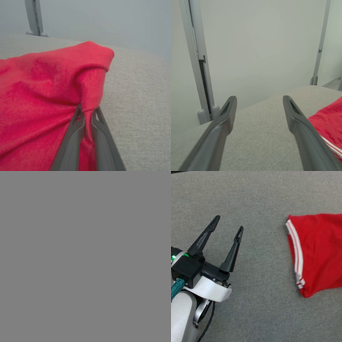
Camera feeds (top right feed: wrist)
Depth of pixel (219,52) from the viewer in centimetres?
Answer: 57.8 cm.
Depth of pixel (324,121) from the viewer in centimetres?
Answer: 27.2 cm.
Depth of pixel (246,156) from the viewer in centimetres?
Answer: 20.7 cm.
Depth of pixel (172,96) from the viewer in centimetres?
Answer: 51.1 cm.
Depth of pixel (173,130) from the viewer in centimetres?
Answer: 54.9 cm.
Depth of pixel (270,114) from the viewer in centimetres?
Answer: 33.7 cm.
